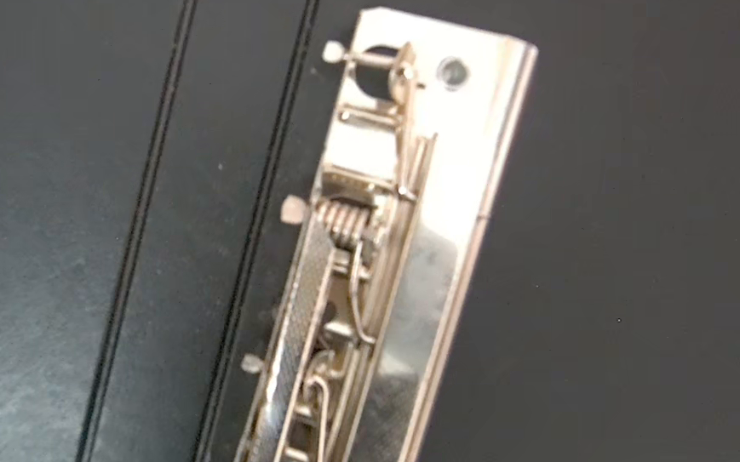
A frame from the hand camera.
Input: Tell me the distance from the camera to the metal clip at (390, 298). Tell me briefly.
Output: Depth: 4.5 inches.
Input: How far back from the lens is the point at (567, 189)? Answer in a sentence.
Output: That's 4.8 inches.
Input: Depth of the point at (520, 82) from the viewer? Tell me briefly.
Output: Looks like 4.5 inches.
Input: Does the gap between the lens and the point at (312, 18) exceed 9 inches?
Output: no
Input: Roughly how far is the metal clip at (390, 298) from the point at (360, 422) in the actual scene? Tell me briefly.
Output: About 1.0 inches.
Input: In this photo, does the point at (603, 412) lie less than 3.9 inches from the point the shot was taken from?
Output: no
Input: From the camera, how far is the point at (360, 422)? Tell me briefly.
Output: Depth: 4.6 inches.
Input: In this photo, does the point at (622, 225) lie less than 10 inches from the point the shot was taken from?
Output: yes
